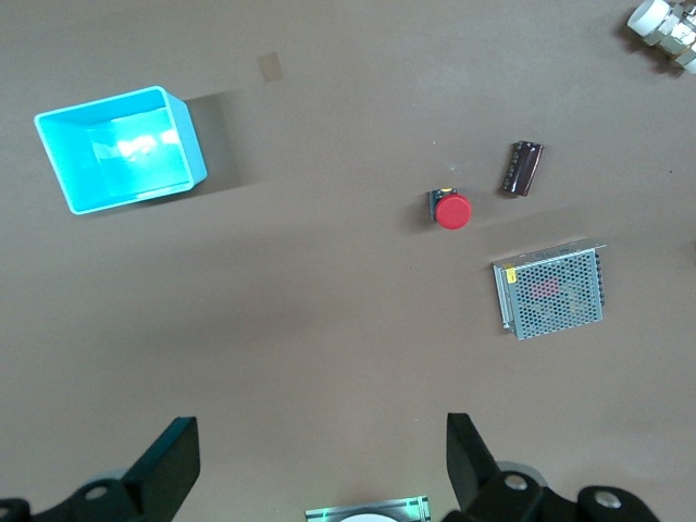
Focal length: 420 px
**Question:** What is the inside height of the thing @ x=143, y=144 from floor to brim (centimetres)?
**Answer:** Approx. 6.9 cm

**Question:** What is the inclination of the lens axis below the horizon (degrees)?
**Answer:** Approx. 75°

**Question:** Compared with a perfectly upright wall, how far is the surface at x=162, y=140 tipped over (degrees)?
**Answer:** Approx. 90°

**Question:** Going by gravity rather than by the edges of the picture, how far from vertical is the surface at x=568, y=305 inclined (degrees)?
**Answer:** Approx. 88°

